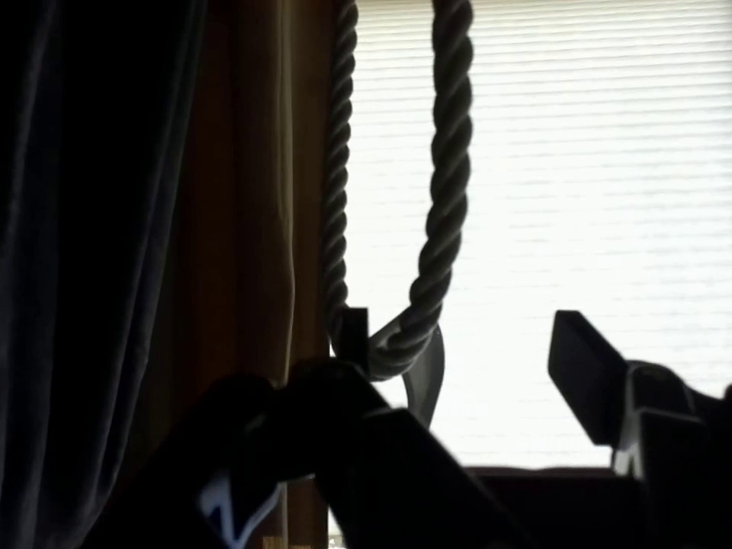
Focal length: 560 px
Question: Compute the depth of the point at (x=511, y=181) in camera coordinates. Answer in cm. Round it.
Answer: 86 cm

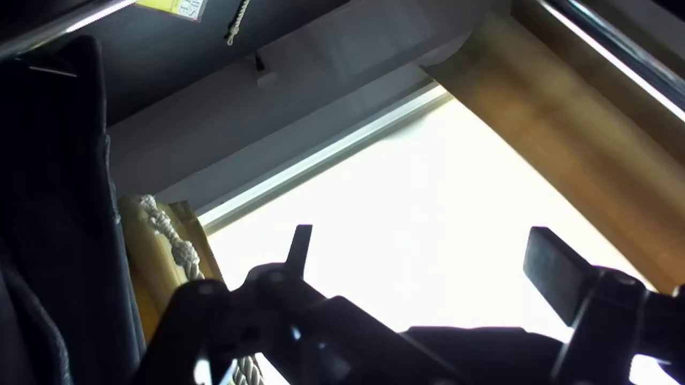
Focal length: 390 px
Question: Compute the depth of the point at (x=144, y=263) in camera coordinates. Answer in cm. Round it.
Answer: 87 cm

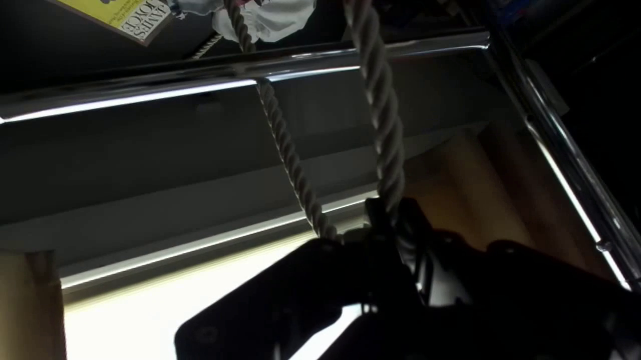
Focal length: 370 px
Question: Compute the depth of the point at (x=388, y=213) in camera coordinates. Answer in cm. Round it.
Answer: 15 cm

